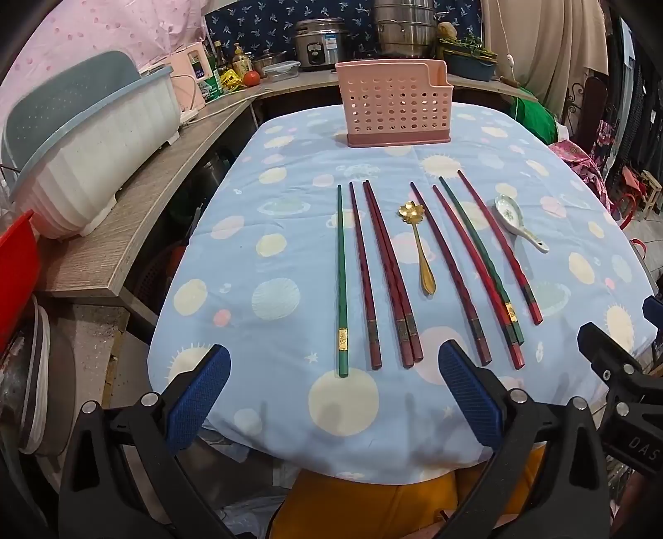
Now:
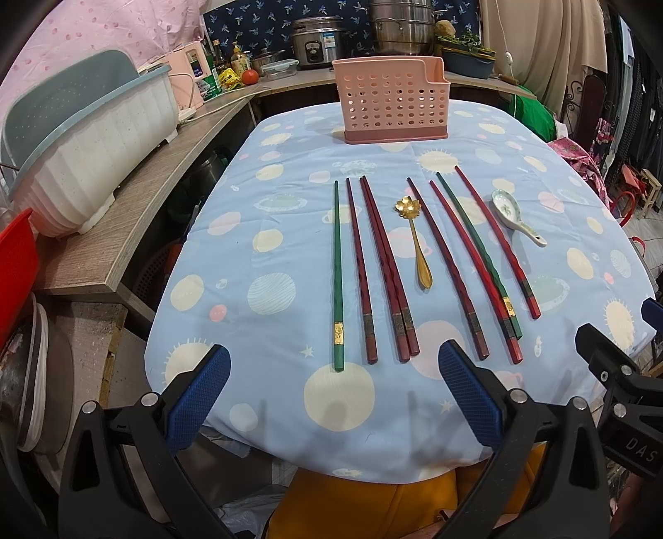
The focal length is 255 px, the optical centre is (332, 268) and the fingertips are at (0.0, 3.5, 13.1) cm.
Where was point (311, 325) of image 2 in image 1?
[315, 332]
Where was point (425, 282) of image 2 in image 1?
[429, 288]
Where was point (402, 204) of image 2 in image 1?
[405, 209]
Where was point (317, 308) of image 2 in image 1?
[321, 315]
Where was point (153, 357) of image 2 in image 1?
[156, 361]
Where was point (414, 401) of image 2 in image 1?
[412, 403]
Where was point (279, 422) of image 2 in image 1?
[279, 424]
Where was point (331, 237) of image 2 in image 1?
[335, 242]
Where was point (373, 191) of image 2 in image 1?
[377, 196]
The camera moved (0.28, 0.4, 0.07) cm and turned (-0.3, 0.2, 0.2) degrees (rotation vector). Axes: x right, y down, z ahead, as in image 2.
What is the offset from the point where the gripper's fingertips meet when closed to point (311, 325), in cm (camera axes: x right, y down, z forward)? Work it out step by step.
In image 1: (315, 332)
Lens distortion: small
With the camera's turn undone = (315, 332) rotated by (0.3, -0.2, -0.2) degrees = (314, 331)
Shift in y = 331 - 325 = 6 px, too small to triangulate
Depth: about 20.9 cm
Right of the camera = (x - centre x) * depth / focal length = (311 - 332) * 20.9 / 255 = -1.7 cm
Down from the camera = (y - centre y) * depth / focal length = (325 - 268) * 20.9 / 255 = 4.7 cm
From the fingertips = (right, down, depth) - fingertips = (-1.7, 4.7, 20.9) - (0.0, 3.5, 13.1) = (-1.7, 1.2, 7.8) cm
If I closed now, would that point be between the fingertips? no
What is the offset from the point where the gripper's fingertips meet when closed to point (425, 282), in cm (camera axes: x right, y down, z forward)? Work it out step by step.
In image 1: (429, 288)
Lens distortion: small
With the camera's turn undone = (429, 288) rotated by (0.3, -0.2, -0.2) degrees = (428, 286)
Shift in y = 286 - 282 = 4 px, too small to triangulate
Depth: about 21.2 cm
Right of the camera: about 8.2 cm
Down from the camera: about 1.2 cm
From the fingertips = (right, down, depth) - fingertips = (8.2, 1.2, 21.2) - (0.0, 3.5, 13.1) = (8.2, -2.3, 8.1) cm
If I closed now, would that point be between the fingertips? no
